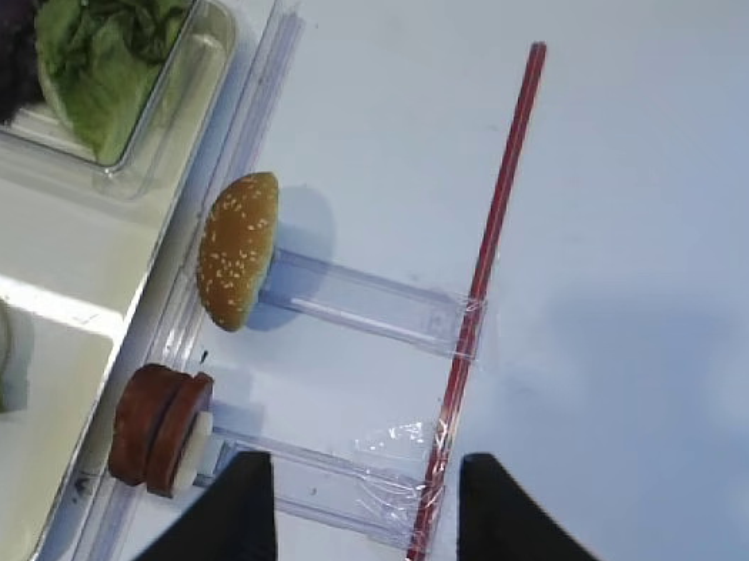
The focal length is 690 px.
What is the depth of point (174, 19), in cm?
42.7
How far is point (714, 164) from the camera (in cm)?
47.2
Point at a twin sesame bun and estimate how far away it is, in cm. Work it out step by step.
Pixel: (238, 237)
Endpoints: (215, 322), (258, 173)
Size in the image = √((258 - 215)² + (322 - 173)²) = 155 px
Real size ≈ 8.1 cm
Distance = focal length × real size / size in the image = 690 × 8.1 / 155 = 36.1 cm
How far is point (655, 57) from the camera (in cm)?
49.0
